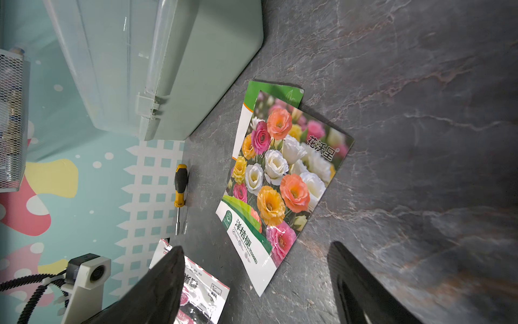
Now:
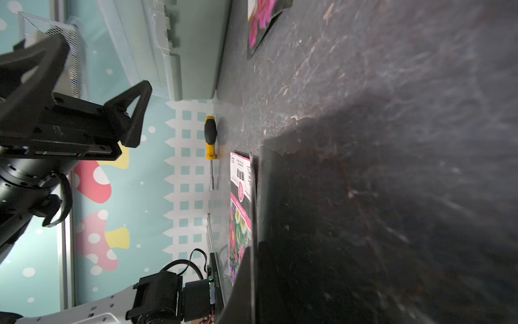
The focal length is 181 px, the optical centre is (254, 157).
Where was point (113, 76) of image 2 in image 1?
[63, 94]
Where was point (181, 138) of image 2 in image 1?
[144, 165]
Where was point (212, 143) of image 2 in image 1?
[181, 192]
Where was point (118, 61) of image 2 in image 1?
[71, 77]
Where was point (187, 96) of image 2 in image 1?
[159, 139]
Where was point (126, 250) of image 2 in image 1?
hidden
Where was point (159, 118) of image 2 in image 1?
[119, 145]
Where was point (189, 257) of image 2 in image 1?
hidden
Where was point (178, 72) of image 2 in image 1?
[154, 128]
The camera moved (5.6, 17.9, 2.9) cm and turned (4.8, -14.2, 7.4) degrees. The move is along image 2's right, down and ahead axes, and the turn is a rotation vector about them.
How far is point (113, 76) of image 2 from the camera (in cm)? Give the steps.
Match in image 1: (63, 94)
Lens distortion: small, but non-square pixels can throw off triangulation
Depth by eye ≈ 54.9 cm
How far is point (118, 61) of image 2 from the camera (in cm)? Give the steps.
Match in image 1: (71, 77)
Lens distortion: small, but non-square pixels can throw off triangulation
Depth by eye ≈ 55.0 cm
